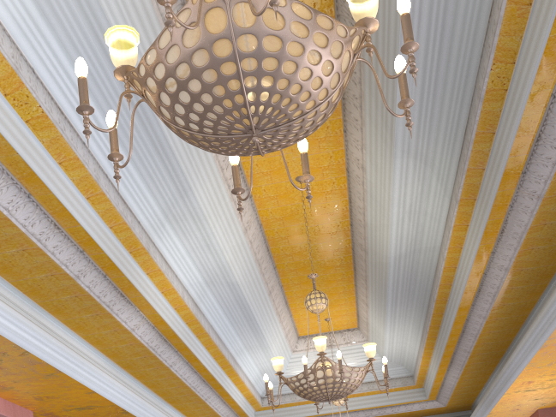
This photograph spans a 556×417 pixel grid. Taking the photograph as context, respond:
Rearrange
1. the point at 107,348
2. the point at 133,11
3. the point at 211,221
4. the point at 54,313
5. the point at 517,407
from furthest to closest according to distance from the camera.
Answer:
the point at 517,407 → the point at 107,348 → the point at 211,221 → the point at 54,313 → the point at 133,11

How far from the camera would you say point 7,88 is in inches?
164

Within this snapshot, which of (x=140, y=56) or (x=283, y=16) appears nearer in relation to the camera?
(x=283, y=16)

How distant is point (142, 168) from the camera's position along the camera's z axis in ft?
18.4

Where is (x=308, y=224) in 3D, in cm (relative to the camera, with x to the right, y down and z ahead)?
(32, 17, 786)

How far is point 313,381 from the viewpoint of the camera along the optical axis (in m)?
5.90

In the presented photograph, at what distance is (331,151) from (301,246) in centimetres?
180

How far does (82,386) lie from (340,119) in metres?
3.04

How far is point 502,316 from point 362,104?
3.03 m

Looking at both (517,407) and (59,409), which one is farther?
(517,407)

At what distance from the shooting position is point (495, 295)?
7.01 metres

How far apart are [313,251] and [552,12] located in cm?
482

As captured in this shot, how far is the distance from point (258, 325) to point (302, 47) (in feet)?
22.3

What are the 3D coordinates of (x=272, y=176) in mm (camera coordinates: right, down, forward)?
(-53, -259, 6952)

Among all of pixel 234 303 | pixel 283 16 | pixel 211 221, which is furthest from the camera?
pixel 234 303

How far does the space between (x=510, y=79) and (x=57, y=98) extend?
8.47 ft

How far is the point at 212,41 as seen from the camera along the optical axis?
2346 mm

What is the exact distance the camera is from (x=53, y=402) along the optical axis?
6.47 meters

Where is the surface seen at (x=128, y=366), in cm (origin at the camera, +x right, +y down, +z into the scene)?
(-158, 160, 764)

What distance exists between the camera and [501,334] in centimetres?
817

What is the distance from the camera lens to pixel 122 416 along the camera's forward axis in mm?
7269

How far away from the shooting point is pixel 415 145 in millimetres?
5823

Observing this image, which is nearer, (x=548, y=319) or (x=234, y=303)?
(x=548, y=319)
